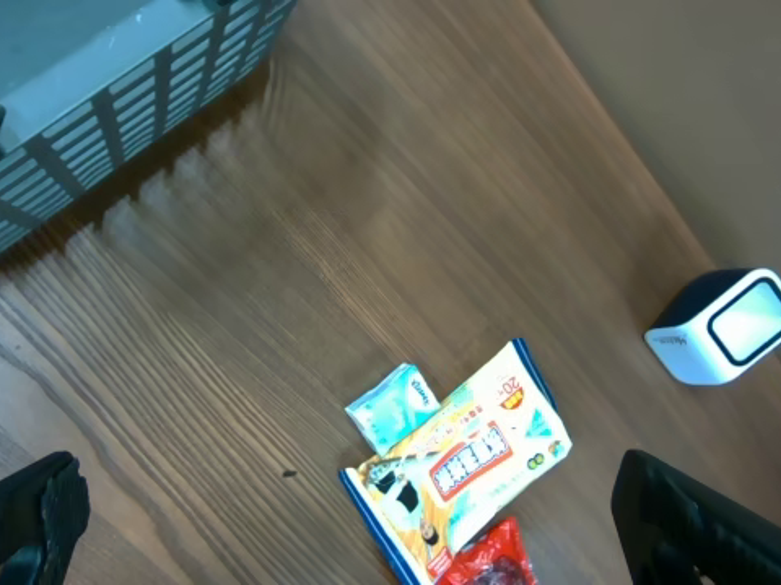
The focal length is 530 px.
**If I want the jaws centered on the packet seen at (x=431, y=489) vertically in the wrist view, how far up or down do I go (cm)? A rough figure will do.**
Down by 30 cm.

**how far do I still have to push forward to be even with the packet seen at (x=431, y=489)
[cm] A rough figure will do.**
29 cm.

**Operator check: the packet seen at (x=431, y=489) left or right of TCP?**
Right.

